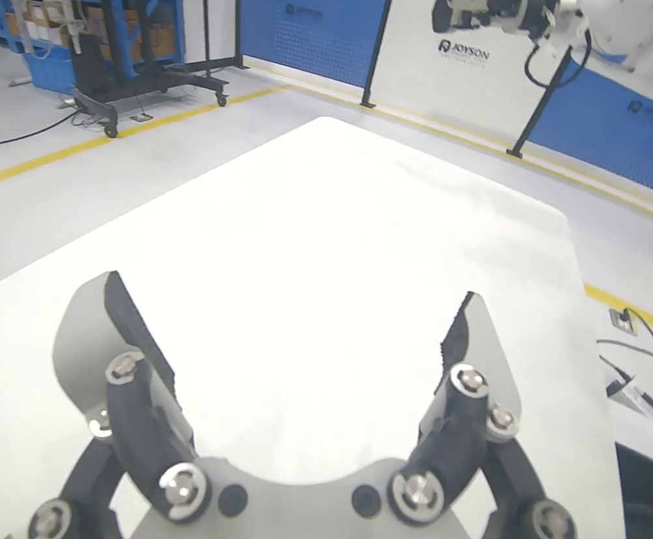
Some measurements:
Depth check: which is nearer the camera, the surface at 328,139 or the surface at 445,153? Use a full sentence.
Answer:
Comparing how far the surface at 328,139 and the surface at 445,153 are from the camera, the nearer is the surface at 328,139.
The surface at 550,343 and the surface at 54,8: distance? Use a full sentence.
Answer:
The distance separating the surface at 550,343 and the surface at 54,8 is roughly 342.0 centimetres.
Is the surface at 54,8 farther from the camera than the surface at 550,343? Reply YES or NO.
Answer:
YES
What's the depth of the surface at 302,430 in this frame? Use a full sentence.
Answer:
The surface at 302,430 lies at roughly 24.2 centimetres from the camera.
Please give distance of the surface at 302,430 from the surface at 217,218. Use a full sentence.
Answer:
The actual distance between the surface at 302,430 and the surface at 217,218 is close to 28.8 centimetres.
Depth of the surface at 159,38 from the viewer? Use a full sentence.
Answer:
From the lens, the surface at 159,38 is about 246.6 centimetres away.
